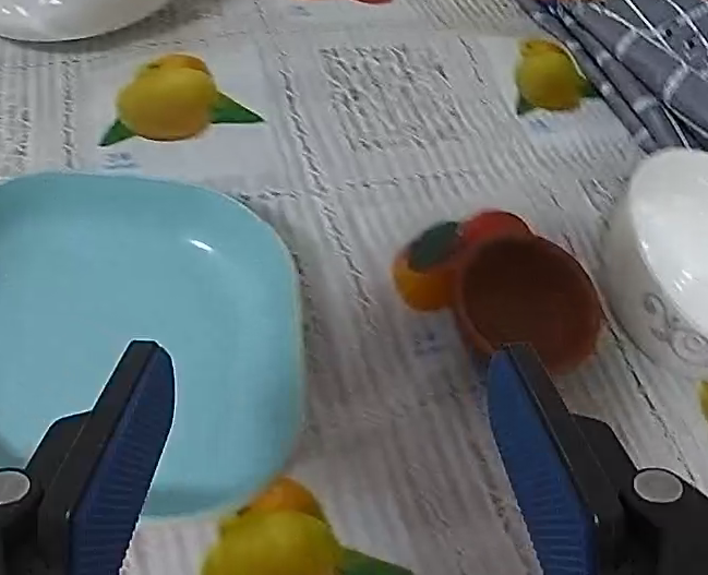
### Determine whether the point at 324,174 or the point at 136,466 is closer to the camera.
point at 136,466

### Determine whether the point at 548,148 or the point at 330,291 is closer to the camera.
point at 330,291

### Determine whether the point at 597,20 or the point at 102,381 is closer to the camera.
point at 102,381

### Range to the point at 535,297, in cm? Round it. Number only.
31

